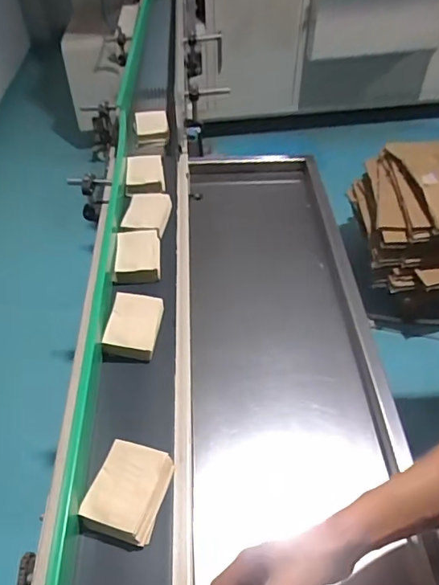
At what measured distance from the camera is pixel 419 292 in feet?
5.624

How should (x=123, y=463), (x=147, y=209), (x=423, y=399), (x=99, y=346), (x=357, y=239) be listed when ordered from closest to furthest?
(x=123, y=463), (x=99, y=346), (x=147, y=209), (x=423, y=399), (x=357, y=239)

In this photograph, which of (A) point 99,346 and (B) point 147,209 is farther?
(B) point 147,209

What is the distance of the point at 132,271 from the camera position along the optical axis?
0.754 meters

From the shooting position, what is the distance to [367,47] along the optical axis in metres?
2.613

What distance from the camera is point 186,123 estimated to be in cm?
114.8

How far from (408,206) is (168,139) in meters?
0.947

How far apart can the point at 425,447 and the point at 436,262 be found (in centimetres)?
62.4

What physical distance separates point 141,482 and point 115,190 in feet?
1.992

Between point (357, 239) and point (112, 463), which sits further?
point (357, 239)

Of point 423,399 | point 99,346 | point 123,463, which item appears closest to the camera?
point 123,463

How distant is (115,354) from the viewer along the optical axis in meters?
0.641

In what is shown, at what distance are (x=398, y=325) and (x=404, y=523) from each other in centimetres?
161.3

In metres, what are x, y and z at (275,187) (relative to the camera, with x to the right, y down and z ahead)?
(0.107, -0.200, 1.052)

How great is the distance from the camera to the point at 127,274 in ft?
2.481

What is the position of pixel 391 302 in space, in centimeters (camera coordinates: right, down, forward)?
(59.5, 5.6, 175.1)

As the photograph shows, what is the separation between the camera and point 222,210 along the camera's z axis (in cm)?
104.1

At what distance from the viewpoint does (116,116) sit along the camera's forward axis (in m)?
1.125

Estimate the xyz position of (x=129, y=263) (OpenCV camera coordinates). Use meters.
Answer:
(-0.146, -0.040, 0.757)

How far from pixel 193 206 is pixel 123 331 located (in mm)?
449

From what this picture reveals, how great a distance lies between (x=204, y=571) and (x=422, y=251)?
1.251m

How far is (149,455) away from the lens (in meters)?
0.501

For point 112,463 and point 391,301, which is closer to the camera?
point 112,463
